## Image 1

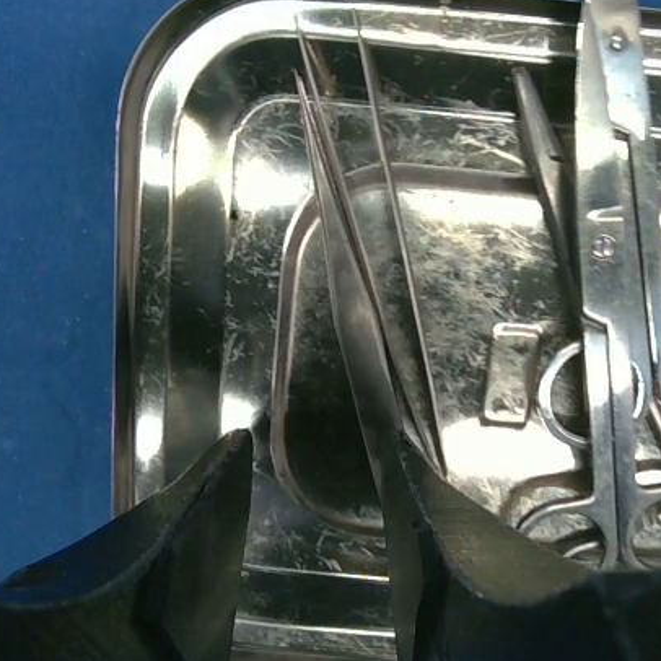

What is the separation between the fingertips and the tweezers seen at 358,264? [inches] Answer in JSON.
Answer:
{"value_in": 1.6}
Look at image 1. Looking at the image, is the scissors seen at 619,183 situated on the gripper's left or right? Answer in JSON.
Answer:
{"value": "right"}
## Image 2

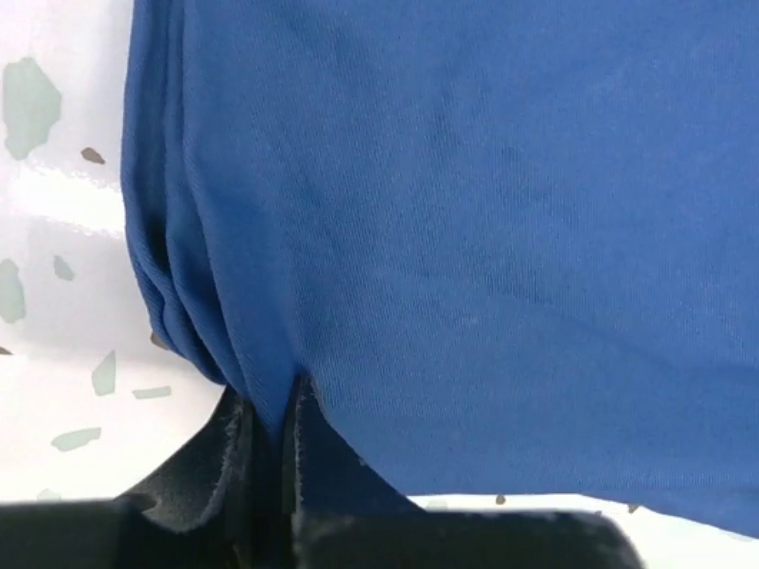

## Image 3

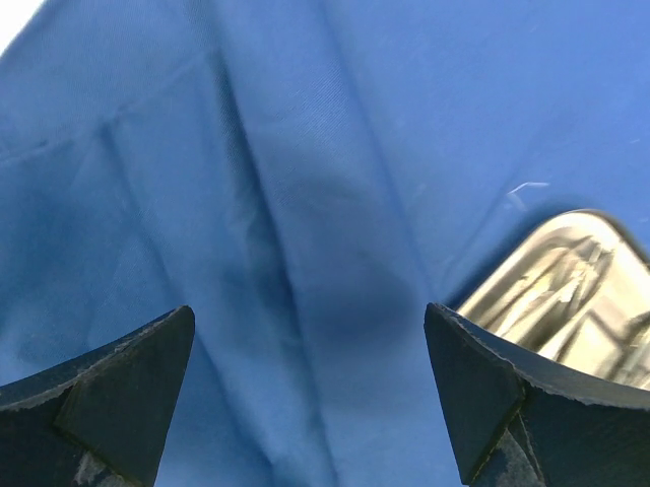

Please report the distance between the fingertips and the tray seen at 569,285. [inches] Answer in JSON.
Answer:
{"value_in": 5.8}
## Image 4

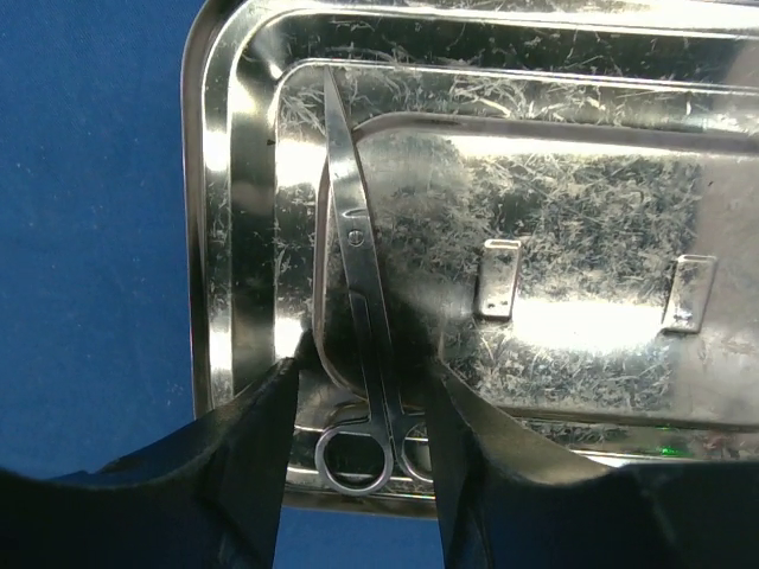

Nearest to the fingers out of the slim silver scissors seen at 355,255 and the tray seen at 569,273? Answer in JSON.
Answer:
{"value": "slim silver scissors"}
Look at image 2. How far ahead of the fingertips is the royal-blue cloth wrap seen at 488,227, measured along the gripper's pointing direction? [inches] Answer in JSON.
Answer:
{"value_in": 1.1}
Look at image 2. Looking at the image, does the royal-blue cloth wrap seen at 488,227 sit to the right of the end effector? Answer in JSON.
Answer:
{"value": true}
